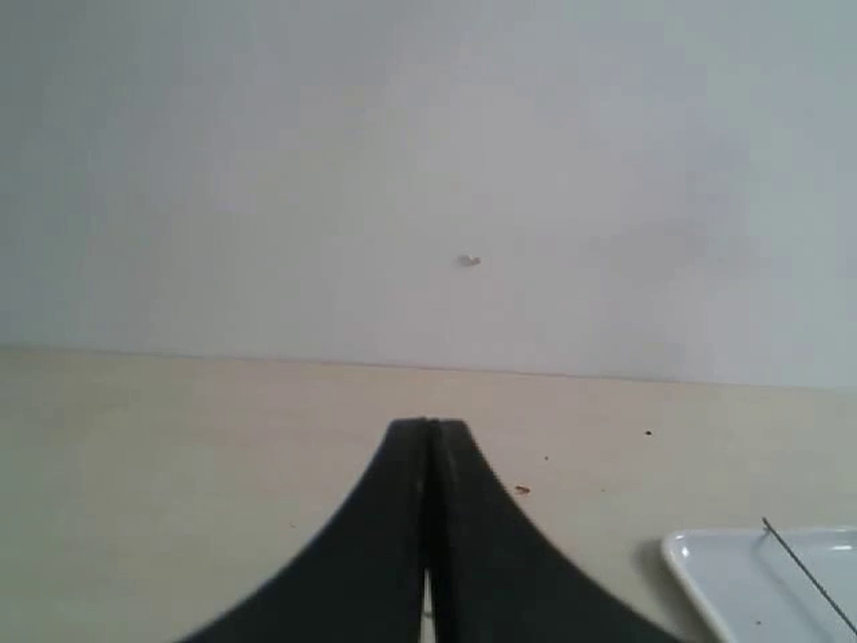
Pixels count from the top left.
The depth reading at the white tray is 44 centimeters.
